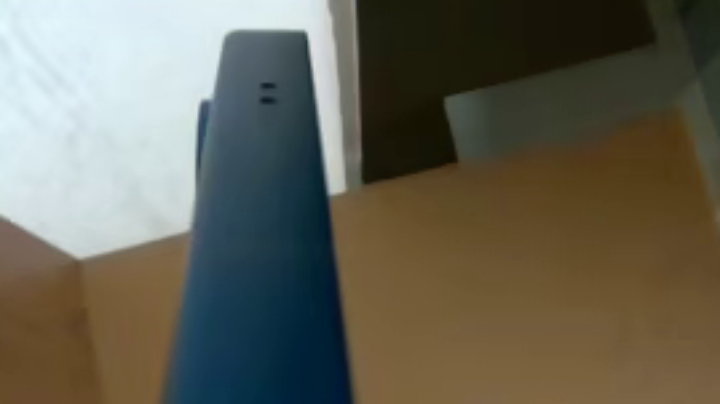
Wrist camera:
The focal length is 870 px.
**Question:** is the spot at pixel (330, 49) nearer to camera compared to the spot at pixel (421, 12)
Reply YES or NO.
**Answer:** YES

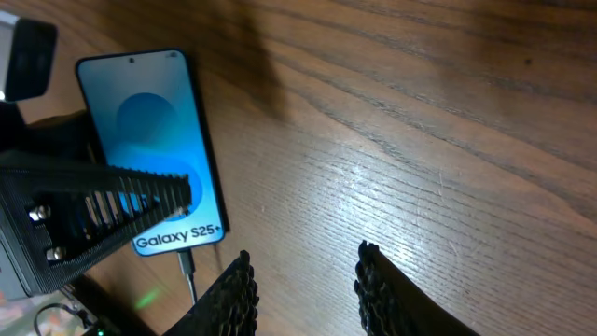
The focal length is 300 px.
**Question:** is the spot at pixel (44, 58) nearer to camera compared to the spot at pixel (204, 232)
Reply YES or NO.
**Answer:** YES

